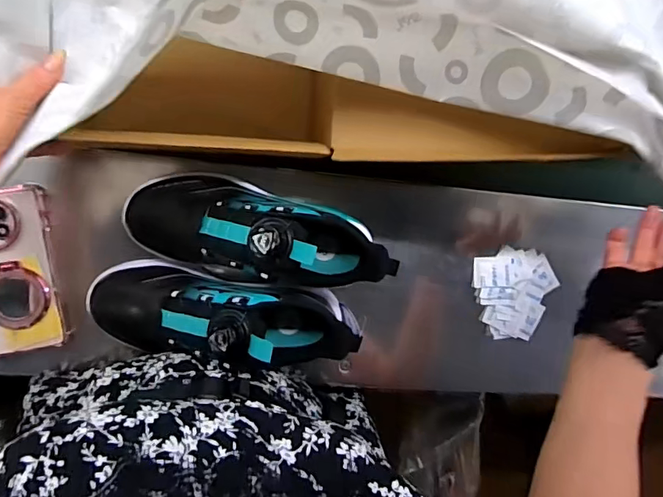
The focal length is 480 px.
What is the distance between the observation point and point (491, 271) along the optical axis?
21.88 inches

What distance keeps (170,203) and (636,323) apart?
397 millimetres

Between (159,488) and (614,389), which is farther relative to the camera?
(614,389)

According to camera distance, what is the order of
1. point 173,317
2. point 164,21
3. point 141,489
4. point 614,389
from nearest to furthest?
point 141,489
point 164,21
point 614,389
point 173,317

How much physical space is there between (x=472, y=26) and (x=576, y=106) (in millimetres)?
98

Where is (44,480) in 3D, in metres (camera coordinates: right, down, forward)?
(-0.135, 0.109, 0.223)

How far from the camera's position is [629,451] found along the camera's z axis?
36.7 centimetres

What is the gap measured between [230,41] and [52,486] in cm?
33.8

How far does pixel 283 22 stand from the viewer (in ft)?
1.25

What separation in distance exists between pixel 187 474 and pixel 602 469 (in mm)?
311

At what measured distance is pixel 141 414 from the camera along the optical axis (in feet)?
0.87

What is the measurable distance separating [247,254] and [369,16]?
0.21 meters

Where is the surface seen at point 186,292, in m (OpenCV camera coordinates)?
(-0.131, 0.040, 0.432)

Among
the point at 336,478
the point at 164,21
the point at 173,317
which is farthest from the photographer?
the point at 173,317

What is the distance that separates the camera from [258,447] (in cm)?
26.4

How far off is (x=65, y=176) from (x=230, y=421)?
15.53 inches

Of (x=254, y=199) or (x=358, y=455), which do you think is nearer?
(x=358, y=455)

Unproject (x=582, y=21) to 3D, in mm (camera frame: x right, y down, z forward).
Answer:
(182, -166, 357)

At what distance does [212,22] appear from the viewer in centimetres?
39.2

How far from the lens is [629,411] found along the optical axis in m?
0.36

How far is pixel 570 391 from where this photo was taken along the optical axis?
38.6cm

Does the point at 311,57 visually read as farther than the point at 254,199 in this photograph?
No

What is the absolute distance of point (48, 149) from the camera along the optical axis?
1.436ft
